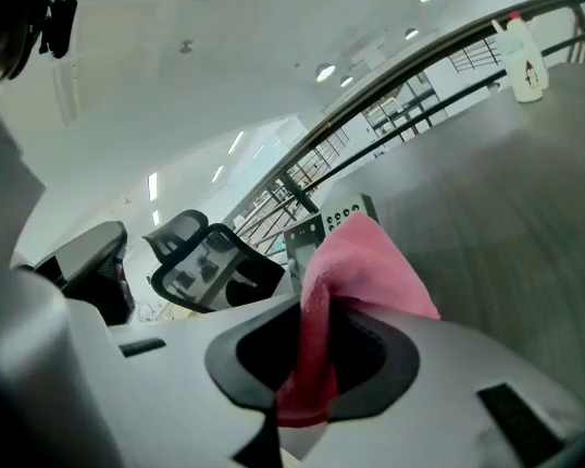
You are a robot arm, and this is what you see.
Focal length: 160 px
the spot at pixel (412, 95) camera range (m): 4.22
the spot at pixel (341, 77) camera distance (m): 4.09
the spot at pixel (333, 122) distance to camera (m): 0.61
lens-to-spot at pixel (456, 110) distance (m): 3.16
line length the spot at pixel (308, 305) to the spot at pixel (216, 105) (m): 3.49
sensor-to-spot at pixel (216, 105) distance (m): 2.32
